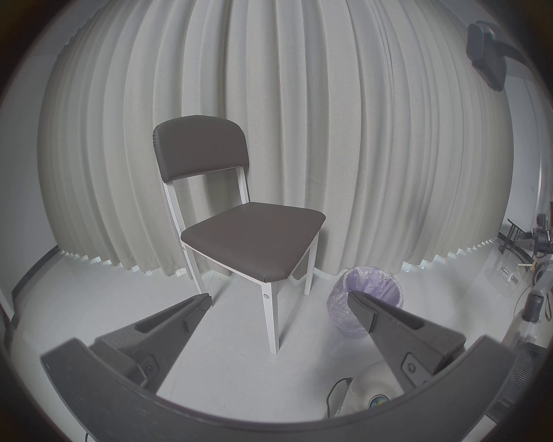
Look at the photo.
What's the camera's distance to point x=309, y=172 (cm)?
Roughly 56.9 centimeters.

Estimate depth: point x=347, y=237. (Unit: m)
Roughly 0.712 meters.

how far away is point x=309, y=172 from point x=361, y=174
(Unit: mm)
Roughly 275 millimeters.

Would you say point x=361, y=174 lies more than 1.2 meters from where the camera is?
Nope.

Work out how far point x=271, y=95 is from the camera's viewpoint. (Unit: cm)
Roughly 50.2 centimeters.

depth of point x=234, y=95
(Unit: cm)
Roughly 52.3 centimeters.

